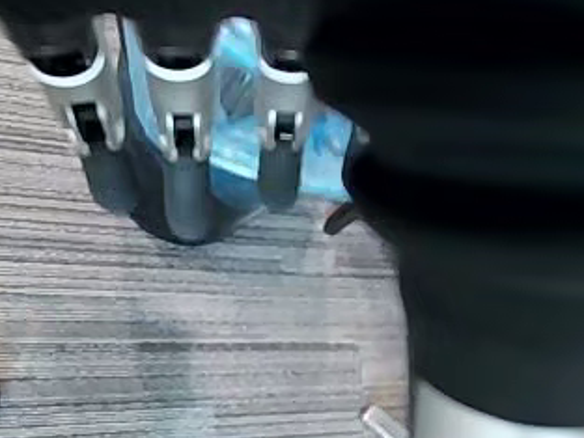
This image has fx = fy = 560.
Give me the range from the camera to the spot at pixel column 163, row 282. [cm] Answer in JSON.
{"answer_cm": 60.2}
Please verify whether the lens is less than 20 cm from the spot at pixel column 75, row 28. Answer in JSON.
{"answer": true}
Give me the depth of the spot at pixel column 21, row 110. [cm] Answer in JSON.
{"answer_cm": 59.4}
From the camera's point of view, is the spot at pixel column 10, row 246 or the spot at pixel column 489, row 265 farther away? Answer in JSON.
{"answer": "spot at pixel column 10, row 246"}
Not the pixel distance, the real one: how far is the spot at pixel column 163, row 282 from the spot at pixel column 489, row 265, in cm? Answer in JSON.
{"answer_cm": 57.0}
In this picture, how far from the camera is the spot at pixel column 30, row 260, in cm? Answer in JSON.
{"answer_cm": 54.6}
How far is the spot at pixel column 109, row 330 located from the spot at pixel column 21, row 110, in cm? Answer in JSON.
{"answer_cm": 24.4}
